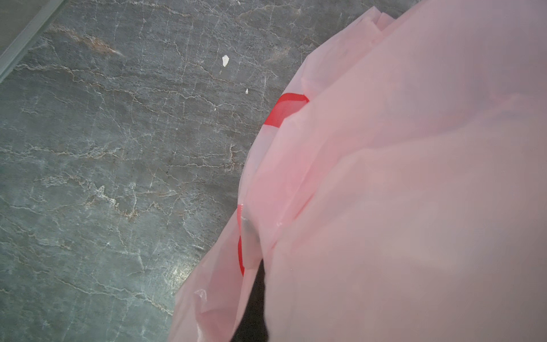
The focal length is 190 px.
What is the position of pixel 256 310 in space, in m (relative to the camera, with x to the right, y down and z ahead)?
(-0.005, 0.045, 0.062)

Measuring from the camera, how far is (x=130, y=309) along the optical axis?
0.15 meters

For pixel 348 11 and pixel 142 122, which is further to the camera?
pixel 348 11

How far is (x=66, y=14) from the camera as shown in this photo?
175mm

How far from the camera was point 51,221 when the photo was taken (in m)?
0.15

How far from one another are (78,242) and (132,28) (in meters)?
0.18

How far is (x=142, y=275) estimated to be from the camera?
154 mm

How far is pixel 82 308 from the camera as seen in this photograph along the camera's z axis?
149mm

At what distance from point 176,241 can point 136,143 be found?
0.09 metres

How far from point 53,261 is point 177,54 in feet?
0.62

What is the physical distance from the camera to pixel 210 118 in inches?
6.71

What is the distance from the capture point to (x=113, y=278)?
153 mm

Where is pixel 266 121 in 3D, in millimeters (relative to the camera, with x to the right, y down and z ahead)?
(-6, -34, 170)

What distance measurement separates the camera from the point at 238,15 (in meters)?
0.18

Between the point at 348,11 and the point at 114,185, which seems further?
the point at 348,11

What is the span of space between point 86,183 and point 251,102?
0.15 meters

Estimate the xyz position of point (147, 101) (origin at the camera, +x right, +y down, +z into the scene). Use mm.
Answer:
(-112, -51, 170)

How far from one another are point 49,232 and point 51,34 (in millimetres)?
163

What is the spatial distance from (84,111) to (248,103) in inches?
5.63

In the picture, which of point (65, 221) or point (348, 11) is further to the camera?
point (348, 11)

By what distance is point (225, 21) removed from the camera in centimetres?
18.1
